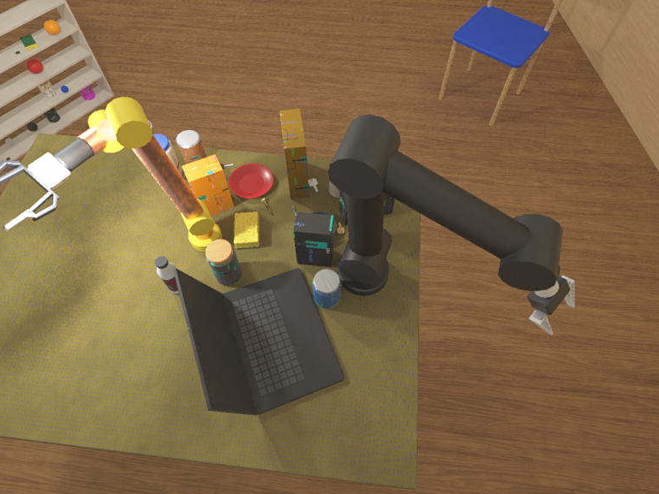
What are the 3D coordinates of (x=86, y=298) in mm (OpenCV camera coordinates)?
(-660, 140, 1225)

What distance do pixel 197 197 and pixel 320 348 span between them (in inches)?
21.58

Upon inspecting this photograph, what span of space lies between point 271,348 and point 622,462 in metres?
1.69

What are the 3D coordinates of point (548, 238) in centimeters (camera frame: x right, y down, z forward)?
(42.9, -1.7, 87.5)

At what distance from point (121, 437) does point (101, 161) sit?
881 mm

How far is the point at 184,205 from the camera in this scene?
3.694ft

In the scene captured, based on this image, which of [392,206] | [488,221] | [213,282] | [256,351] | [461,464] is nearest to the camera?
[488,221]

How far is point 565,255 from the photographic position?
2.38 meters

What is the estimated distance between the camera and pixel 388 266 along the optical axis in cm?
123.8

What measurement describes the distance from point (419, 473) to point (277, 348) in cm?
110.4

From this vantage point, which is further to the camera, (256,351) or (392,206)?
(392,206)

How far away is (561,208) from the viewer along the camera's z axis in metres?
2.54

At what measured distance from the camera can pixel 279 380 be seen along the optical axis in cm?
109.9

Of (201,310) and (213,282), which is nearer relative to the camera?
(201,310)

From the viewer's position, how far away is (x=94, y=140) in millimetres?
1050

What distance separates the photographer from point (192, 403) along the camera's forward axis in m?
1.08

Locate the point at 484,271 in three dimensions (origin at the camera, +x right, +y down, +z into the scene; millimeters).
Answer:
(808, 130, 2331)

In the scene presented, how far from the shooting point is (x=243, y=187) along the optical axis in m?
1.42

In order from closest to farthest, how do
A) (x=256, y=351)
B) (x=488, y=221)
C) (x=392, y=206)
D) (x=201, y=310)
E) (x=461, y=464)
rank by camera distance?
(x=488, y=221), (x=201, y=310), (x=256, y=351), (x=392, y=206), (x=461, y=464)

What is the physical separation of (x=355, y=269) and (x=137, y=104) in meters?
0.61

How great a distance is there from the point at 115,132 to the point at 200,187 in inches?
15.39

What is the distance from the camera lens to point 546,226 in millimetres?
888
